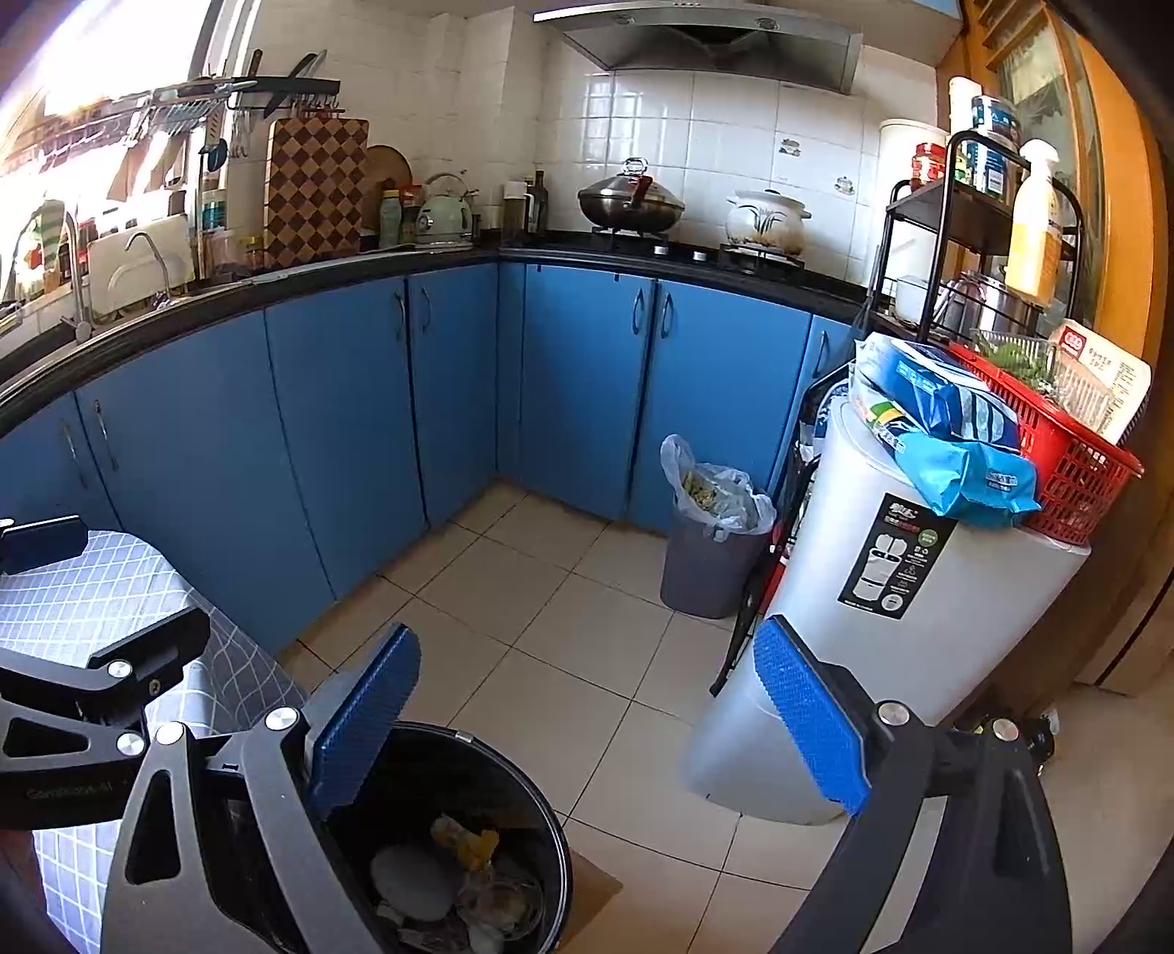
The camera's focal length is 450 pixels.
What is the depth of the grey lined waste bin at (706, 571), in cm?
110.1
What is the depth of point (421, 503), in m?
1.18
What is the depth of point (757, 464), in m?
1.11
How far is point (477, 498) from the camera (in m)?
1.47
